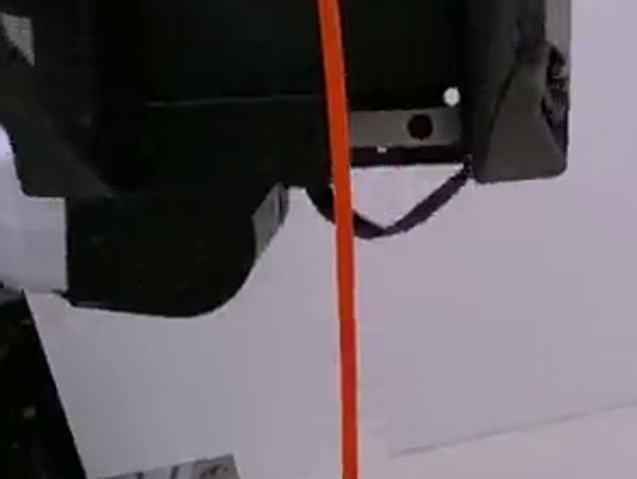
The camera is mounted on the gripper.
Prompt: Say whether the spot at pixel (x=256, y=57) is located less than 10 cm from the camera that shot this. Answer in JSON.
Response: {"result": false}

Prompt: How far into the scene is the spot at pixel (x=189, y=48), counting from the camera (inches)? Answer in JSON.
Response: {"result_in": 7.7}

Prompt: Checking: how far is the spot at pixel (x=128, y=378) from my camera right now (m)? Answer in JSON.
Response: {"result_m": 0.878}

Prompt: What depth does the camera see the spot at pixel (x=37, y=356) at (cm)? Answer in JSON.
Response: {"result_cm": 180.9}

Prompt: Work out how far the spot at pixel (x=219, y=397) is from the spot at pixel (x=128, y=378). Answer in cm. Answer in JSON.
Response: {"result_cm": 9.5}

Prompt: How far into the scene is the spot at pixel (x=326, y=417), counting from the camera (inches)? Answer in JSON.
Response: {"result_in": 34.8}

